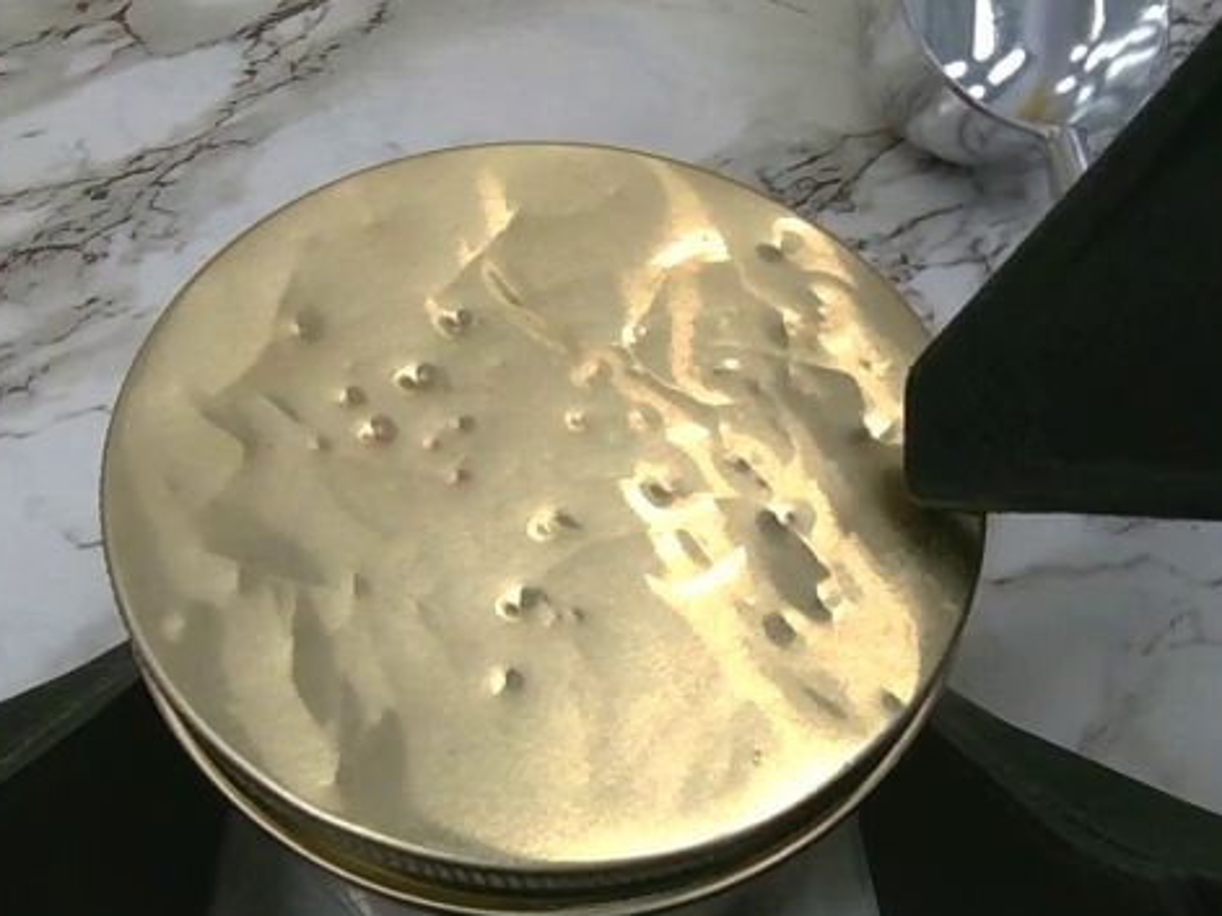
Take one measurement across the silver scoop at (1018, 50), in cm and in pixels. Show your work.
Physical size ~ 5.6 cm
Edges: (865, 50), (1163, 50)
Size in pixels = 1163 - 865 = 298 px
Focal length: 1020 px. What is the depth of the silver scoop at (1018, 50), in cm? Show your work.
Depth = focal length * physical size / size in pixels = 1020 * 5.6 / 298 = 19.2 cm
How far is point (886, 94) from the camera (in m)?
0.20
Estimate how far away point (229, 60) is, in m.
0.22
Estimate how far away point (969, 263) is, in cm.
20.2
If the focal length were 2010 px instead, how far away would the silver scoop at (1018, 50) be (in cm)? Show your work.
Depth = focal length * physical size / size in pixels = 2010 * 5.6 / 298 = 37.8 cm
